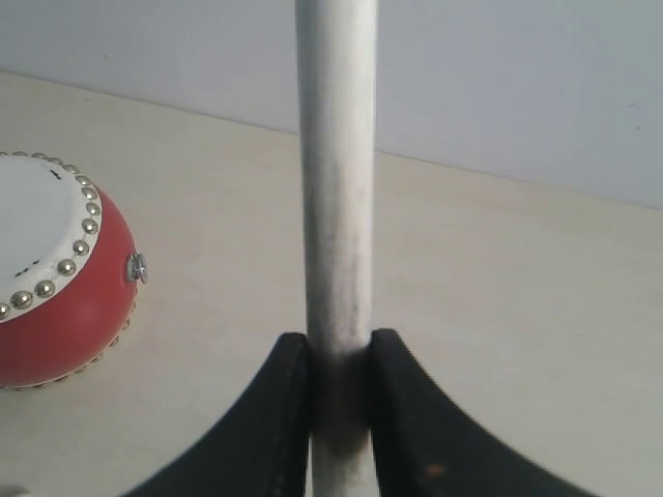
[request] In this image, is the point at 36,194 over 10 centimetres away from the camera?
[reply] yes
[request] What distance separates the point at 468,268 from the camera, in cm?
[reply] That's 40.3 centimetres.
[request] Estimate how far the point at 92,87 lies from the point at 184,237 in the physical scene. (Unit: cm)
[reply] My estimate is 20.9 centimetres.
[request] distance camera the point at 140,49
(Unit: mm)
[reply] Somewhere near 452 millimetres.
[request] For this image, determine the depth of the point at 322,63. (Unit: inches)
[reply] Its depth is about 3.4 inches.
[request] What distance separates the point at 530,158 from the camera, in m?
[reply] Close to 0.439 metres.
